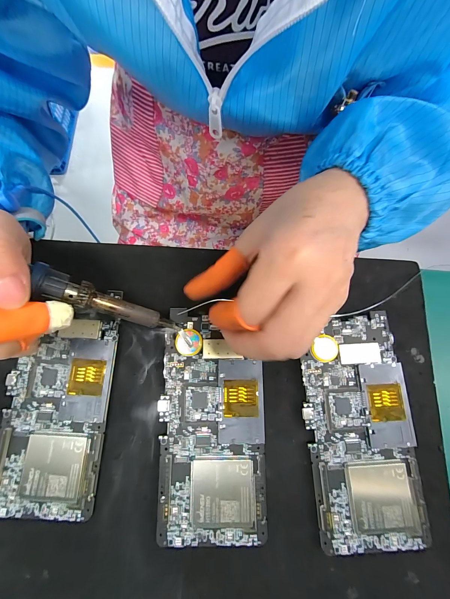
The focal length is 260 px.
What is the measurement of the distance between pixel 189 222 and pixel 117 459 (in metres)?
0.298

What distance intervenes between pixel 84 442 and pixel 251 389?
0.122m

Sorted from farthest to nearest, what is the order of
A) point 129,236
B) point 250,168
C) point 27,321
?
point 129,236 → point 250,168 → point 27,321

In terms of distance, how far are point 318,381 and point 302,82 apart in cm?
21.4

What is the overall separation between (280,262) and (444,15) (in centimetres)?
17.6

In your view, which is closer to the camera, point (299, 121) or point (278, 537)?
point (278, 537)

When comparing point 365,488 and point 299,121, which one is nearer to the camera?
point 365,488

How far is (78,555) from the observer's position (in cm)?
17.4

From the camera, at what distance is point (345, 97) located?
19.8 centimetres

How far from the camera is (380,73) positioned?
0.182 meters

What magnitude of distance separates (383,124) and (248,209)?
0.555 feet

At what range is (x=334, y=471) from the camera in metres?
0.182

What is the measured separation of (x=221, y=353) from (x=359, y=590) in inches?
6.89

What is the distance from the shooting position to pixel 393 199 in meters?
0.168

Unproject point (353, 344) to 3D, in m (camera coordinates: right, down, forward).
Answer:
(0.097, 0.034, 0.200)

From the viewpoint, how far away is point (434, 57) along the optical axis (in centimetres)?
16.4

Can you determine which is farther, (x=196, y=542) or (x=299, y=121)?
(x=299, y=121)

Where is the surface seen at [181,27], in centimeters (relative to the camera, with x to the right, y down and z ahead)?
(-2.5, -15.3, 14.9)

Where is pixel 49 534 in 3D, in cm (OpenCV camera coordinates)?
(-11.7, 15.6, 17.6)

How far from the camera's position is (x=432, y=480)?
180 mm

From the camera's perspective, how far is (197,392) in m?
0.193

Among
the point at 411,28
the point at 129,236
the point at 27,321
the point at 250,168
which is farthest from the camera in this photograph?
the point at 129,236

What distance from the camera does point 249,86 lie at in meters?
0.185
